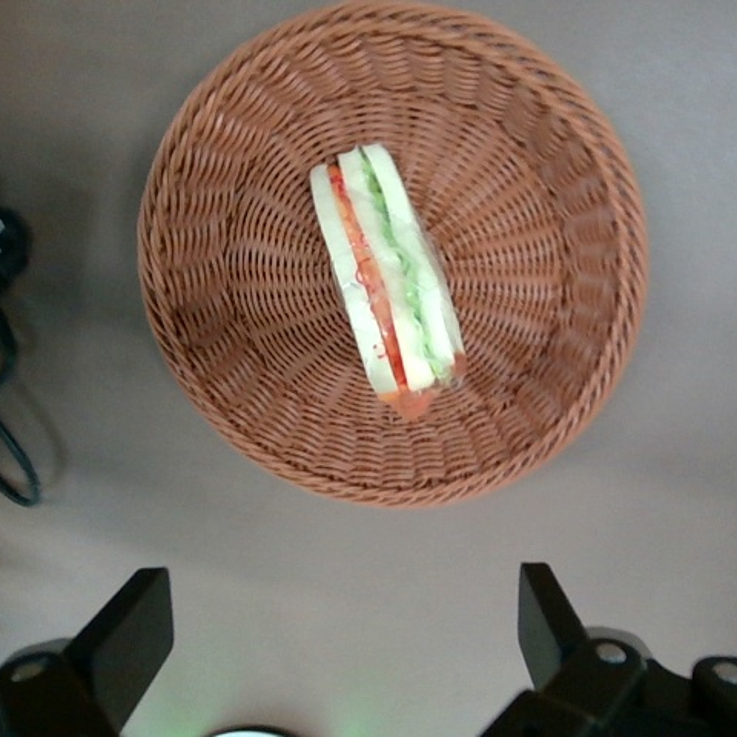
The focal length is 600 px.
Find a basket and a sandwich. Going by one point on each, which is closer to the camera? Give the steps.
Basket: at (220, 185), depth ≈ 35.6 cm
Sandwich: at (386, 281), depth ≈ 30.1 cm
Compare the depths: 30.1 < 35.6
Closer: sandwich
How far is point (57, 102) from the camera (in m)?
0.365
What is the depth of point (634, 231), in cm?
32.3
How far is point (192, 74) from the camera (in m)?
0.357
